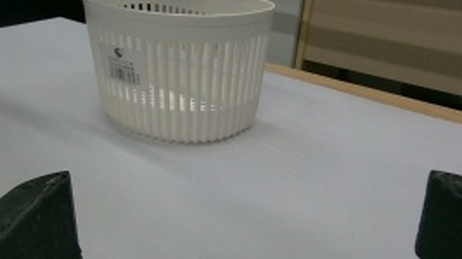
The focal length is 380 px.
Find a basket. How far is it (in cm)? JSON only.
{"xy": [182, 63], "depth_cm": 27.1}
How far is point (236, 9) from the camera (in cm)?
32.7
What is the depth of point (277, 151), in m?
0.307
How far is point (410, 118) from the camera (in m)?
0.376
